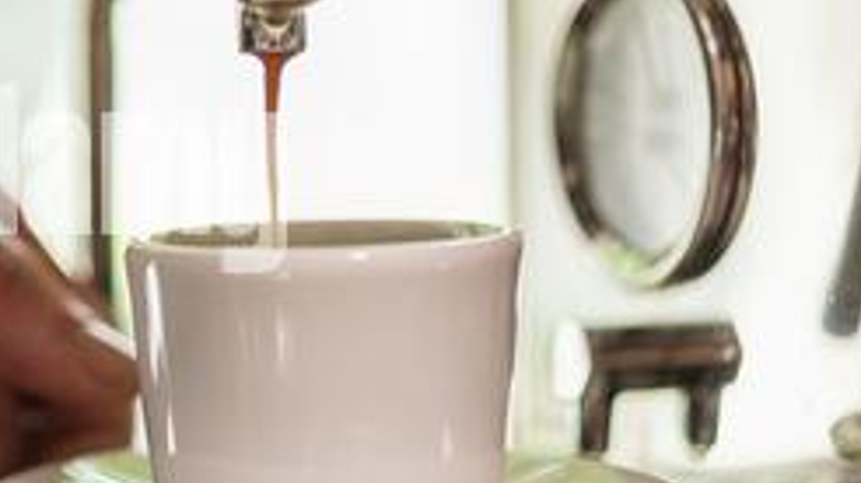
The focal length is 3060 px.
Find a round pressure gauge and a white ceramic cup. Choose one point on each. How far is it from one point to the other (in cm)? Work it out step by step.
Round pressure gauge: pixel (656, 120), depth ≈ 58.2 cm
White ceramic cup: pixel (327, 393), depth ≈ 49.2 cm
Difference in the image plane ≈ 8.4 cm
Depth difference = 58.2 - 49.2 = 9.0 cm
Straight-line distance = √(difference in the image plane² + depth difference²) = √(8.4² + 9.0²) = 12.3 cm
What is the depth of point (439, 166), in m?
0.677
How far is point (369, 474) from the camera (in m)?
0.493
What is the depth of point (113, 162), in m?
0.676
